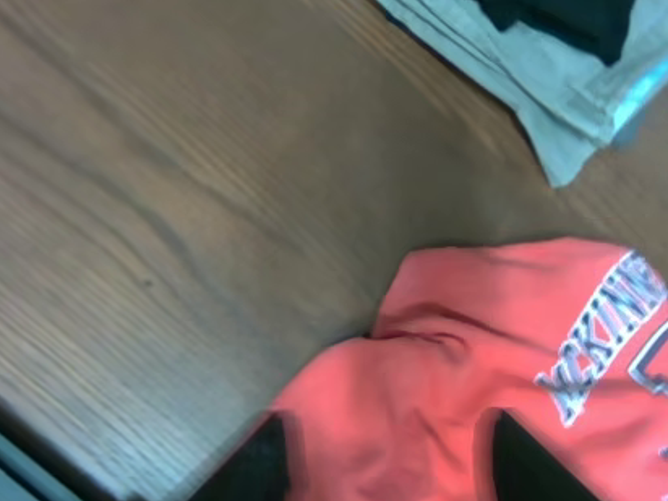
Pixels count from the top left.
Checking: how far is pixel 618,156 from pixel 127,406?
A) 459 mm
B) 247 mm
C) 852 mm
A
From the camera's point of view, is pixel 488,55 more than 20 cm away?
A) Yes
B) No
A
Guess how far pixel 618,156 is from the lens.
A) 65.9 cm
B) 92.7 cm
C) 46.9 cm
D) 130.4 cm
C
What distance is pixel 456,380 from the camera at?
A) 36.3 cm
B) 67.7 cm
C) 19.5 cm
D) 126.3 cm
A
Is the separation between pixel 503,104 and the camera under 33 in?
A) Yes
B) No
A
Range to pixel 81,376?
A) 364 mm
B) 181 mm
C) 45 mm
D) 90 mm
A
